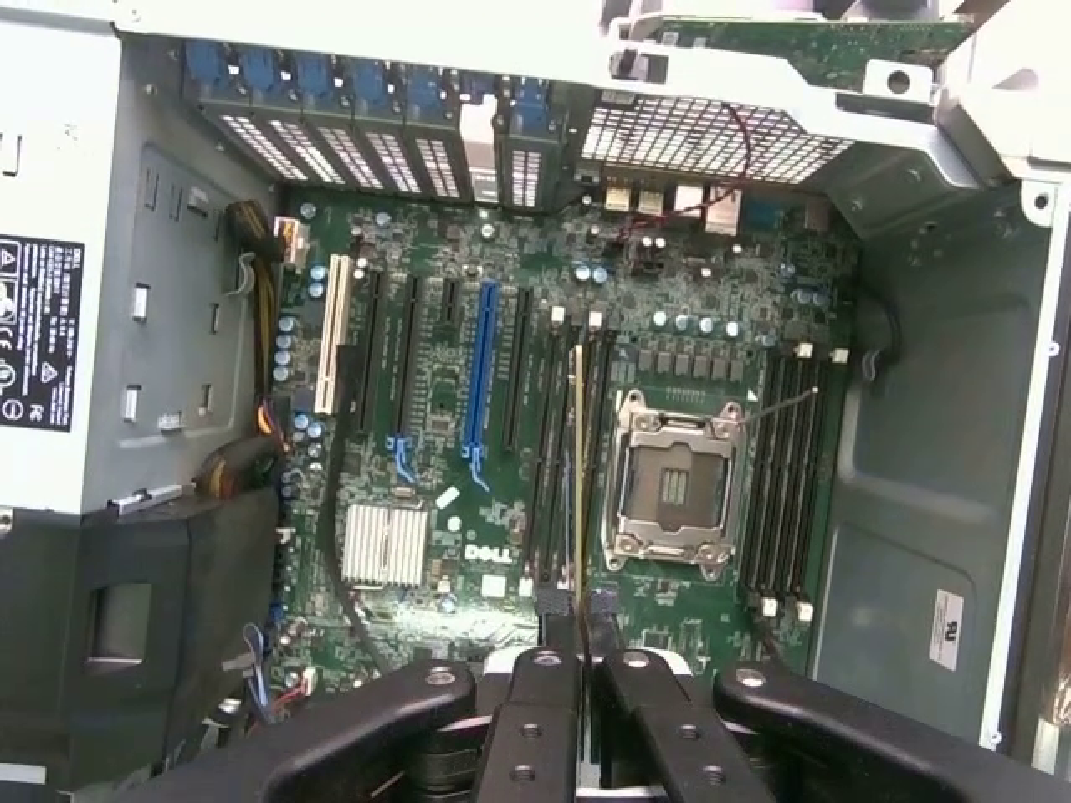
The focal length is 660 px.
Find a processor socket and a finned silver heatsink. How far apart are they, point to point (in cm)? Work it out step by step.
Processor socket: pixel (675, 467), depth ≈ 37.1 cm
Finned silver heatsink: pixel (385, 536), depth ≈ 36.5 cm
Difference across the image ≈ 16.6 cm
Depth difference = 37.1 - 36.5 = 0.6 cm
Distance = √(difference across the image² + depth difference²) = √(16.6² + 0.6²) = 16.6 cm
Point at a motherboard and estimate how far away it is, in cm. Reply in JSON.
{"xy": [596, 385], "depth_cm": 37.0}
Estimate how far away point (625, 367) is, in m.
0.371
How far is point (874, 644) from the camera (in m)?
0.322
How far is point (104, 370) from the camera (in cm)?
23.0
